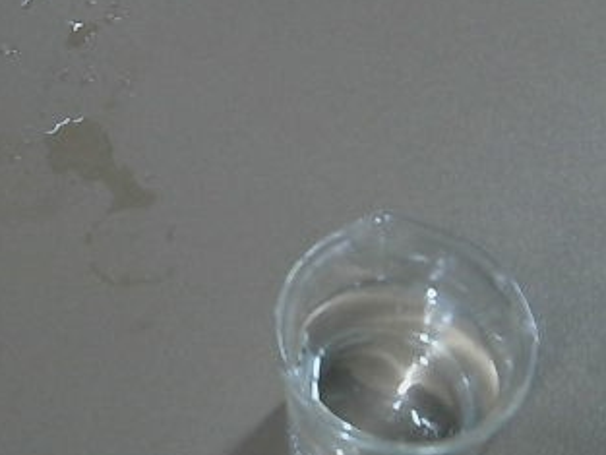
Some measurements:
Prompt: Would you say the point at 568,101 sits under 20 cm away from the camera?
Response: No.

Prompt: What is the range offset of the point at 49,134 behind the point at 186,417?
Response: Approximately 4.5 cm.

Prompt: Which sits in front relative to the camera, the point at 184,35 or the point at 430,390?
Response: The point at 430,390.

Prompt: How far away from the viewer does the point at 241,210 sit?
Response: Approximately 25.9 cm.

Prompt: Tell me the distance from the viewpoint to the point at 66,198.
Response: Approximately 26.0 cm.

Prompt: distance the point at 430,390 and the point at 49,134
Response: Approximately 13.7 cm.

